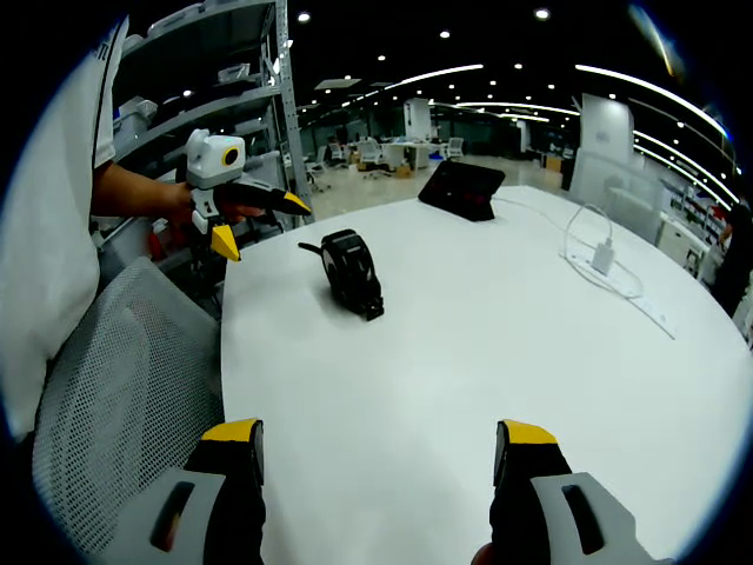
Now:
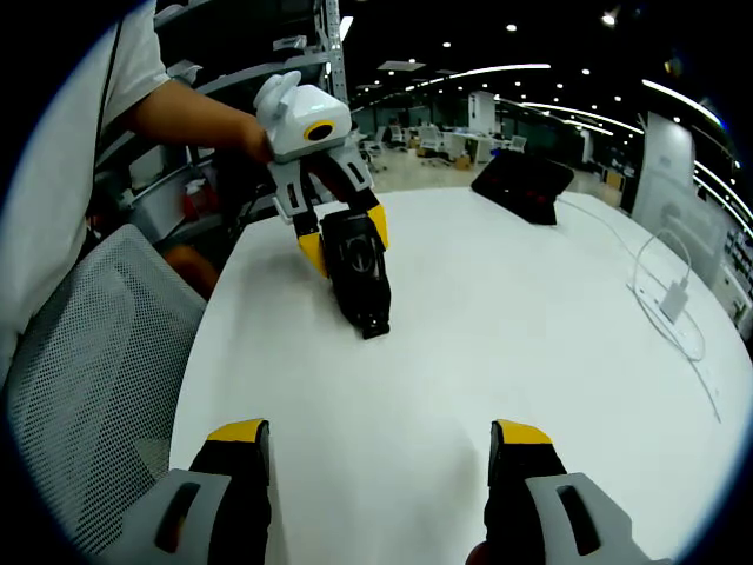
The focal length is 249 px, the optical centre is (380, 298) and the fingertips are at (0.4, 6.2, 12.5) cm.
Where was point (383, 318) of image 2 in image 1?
[378, 303]
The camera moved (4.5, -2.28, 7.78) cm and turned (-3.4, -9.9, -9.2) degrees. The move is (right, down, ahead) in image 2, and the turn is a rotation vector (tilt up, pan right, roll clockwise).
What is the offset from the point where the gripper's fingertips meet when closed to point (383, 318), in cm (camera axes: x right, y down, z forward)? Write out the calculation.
Same point in image 1: (378, 303)
Lens distortion: small
With the camera's turn undone = (378, 303) rotated by (3.4, 9.9, 9.2) degrees = (422, 291)
Disparity in x = 422 - 383 = 39 px
Pixels from centre = 422 - 380 = 42 px
Depth = (focal length * move right - pixels from centre * move ahead) / disparity = (249 * 4.5 - 42 * 7.78) / 39 = (1120.5 - 326.76) / 39 = 793.74 / 39 = 20.4 cm
Right of the camera = (x - centre x) * depth / focal length = (383 - 380) * 20.4 / 249 = 0.2 cm
Down from the camera = (y - centre y) * depth / focal length = (318 - 298) * 20.4 / 249 = 1.6 cm
Offset = (right, down, depth) - fingertips = (0.2, 1.6, 20.4) - (0.4, 6.2, 12.5) = (-0.2, -4.6, 7.9) cm
Between the fingers? no
